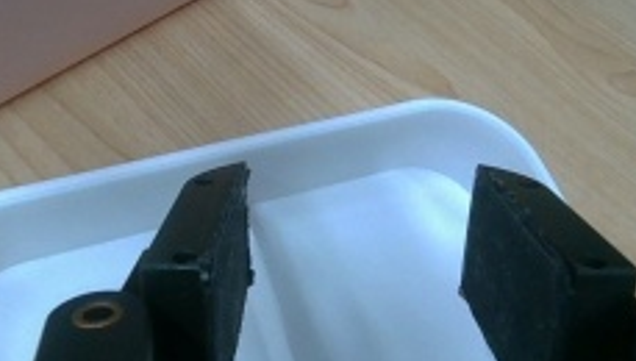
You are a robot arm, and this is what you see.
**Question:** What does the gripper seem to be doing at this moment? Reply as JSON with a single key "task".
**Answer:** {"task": "holding its open, empty jaws over a white tray, perhaps after placing something or before reaching for something"}

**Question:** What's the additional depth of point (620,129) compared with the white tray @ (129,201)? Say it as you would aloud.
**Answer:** Six centimetres

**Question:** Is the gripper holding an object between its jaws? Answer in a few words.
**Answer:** No, nothing is held.

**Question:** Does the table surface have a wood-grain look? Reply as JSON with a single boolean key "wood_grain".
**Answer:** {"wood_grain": true}

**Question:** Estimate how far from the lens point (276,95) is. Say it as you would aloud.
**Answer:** Nineteen centimetres

